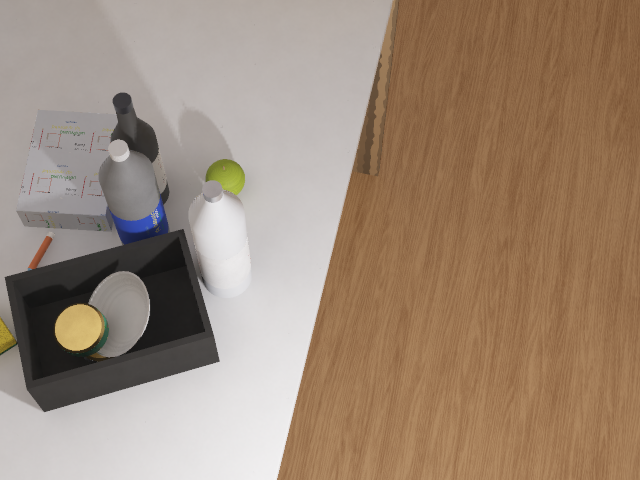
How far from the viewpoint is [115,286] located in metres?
1.763

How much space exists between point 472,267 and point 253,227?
3.135 feet

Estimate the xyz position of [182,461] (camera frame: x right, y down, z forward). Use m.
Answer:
(-0.223, 0.359, 1.703)

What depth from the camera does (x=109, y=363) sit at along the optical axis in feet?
5.412

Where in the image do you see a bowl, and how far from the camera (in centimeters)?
[122, 311], 175.4 centimeters

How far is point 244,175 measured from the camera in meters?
1.894

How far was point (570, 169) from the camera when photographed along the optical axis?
2826 millimetres

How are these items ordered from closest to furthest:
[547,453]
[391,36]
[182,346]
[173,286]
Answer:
[182,346], [173,286], [391,36], [547,453]

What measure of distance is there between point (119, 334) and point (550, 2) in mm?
1874

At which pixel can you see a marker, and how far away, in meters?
(41, 251), 1.854 meters

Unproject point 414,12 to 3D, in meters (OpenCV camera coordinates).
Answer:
(0.275, -0.661, 3.055)

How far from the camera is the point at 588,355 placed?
8.501 feet

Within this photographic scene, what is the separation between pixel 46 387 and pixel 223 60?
2.458 ft

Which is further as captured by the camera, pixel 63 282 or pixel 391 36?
pixel 391 36

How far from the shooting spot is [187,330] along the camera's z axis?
1800 millimetres

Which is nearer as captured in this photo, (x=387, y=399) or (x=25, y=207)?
(x=25, y=207)

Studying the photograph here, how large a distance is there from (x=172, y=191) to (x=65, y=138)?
214 mm

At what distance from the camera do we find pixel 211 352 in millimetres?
1730

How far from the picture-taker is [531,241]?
272.9 centimetres
